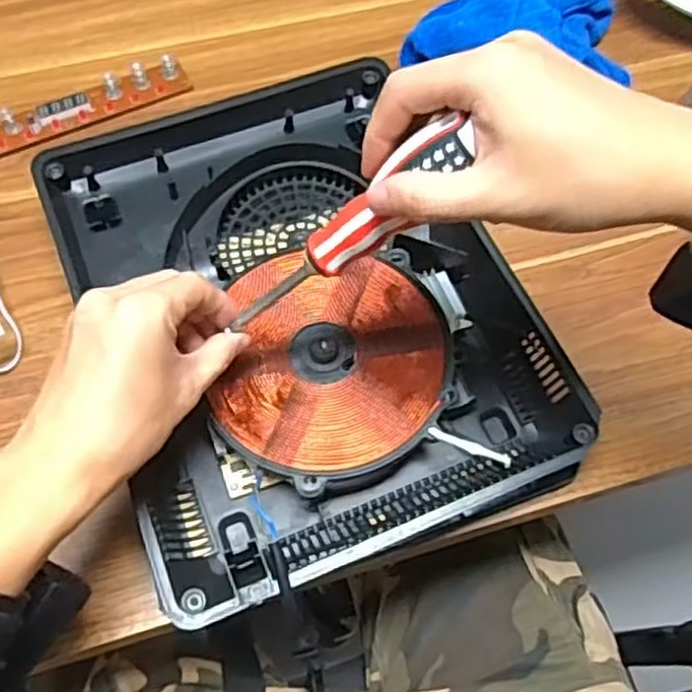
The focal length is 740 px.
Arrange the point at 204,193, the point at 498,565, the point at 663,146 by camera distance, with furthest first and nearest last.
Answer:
1. the point at 498,565
2. the point at 204,193
3. the point at 663,146

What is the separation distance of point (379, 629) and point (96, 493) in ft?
1.279

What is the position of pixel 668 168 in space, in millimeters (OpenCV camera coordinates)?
(122, -67, 280)

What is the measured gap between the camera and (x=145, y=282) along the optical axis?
369 millimetres

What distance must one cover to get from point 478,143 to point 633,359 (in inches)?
11.11

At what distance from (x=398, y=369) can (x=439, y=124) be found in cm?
17.7

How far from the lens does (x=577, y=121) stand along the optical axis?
285 millimetres

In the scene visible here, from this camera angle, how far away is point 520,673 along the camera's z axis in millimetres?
573

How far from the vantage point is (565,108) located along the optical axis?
0.286 meters

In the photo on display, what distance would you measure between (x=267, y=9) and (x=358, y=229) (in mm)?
417

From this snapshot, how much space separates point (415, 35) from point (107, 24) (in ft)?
0.907

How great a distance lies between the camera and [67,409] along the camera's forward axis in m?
0.344

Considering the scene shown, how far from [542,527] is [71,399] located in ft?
1.498

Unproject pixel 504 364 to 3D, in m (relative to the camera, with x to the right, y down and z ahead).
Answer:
(0.108, 0.013, 0.505)

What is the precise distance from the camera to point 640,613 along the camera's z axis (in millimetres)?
1044

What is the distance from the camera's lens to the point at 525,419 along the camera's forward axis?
0.484 meters

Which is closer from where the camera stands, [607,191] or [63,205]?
[607,191]

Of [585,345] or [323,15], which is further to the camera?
[323,15]

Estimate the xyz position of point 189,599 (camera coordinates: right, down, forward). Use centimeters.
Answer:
(-8.4, 13.6, 39.8)

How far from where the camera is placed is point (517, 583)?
2.037 feet

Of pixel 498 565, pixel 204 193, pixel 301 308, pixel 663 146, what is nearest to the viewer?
pixel 663 146

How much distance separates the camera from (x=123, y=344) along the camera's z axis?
34.9 centimetres

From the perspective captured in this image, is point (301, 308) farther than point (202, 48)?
No
